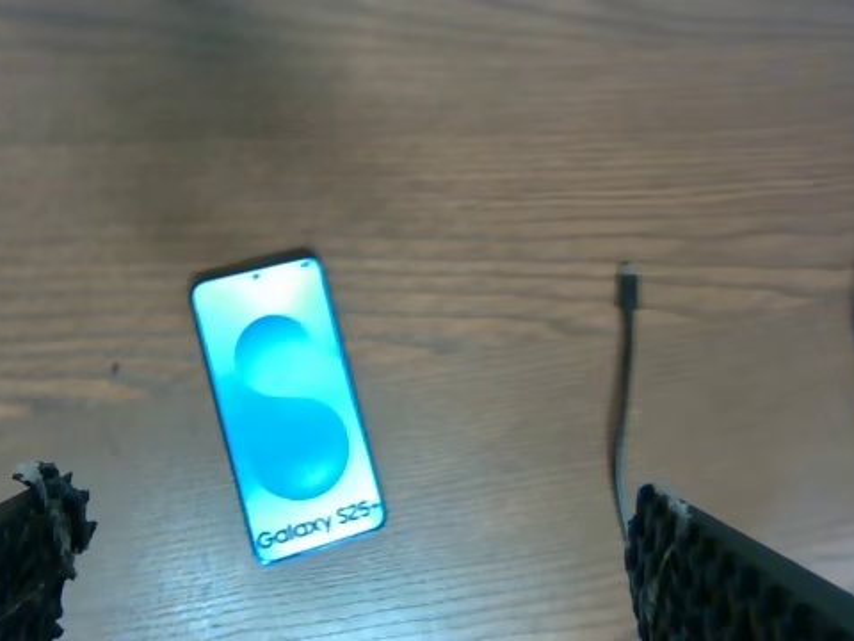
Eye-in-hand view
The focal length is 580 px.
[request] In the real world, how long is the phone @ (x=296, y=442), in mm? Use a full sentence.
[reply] The span of the phone @ (x=296, y=442) along its longest direction is 164 millimeters.
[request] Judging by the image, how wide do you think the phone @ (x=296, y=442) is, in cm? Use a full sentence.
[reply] For the phone @ (x=296, y=442), the width is 7.4 centimeters.
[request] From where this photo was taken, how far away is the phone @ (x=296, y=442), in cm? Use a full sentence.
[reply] Measured from the camera, the phone @ (x=296, y=442) is 31.8 centimeters away.
